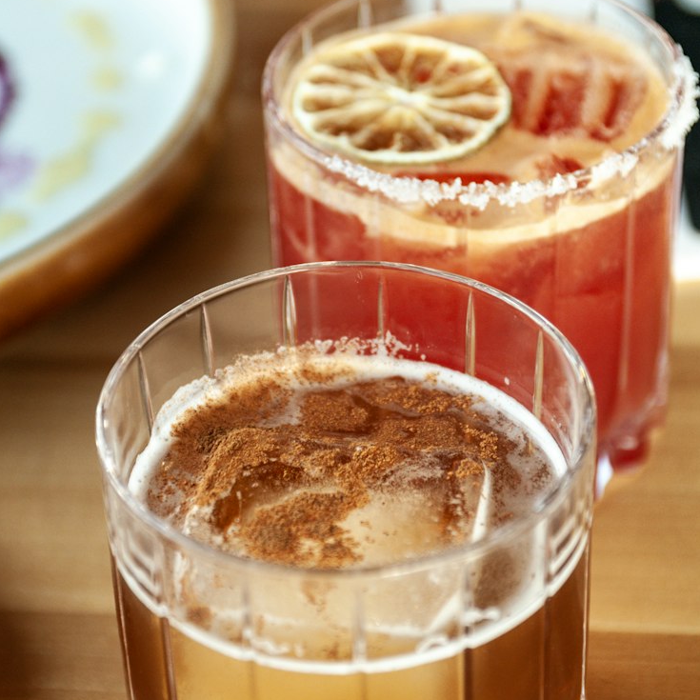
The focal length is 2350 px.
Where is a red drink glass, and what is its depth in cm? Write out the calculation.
Position in the image: (513, 185)
Edges: (311, 17), (669, 297)
Apparent span = sqrt((669 - 311)^2 + (297 - 17)^2) = 454 px
Physical span ≈ 9.2 cm
Depth = focal length * physical span / apparent span = 2350 * 9.2 / 454 = 47.6 cm
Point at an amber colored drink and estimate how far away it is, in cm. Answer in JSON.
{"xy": [352, 592], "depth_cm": 37.6}
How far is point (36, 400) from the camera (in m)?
0.530
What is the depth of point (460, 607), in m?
0.384
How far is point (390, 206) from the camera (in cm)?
46.0
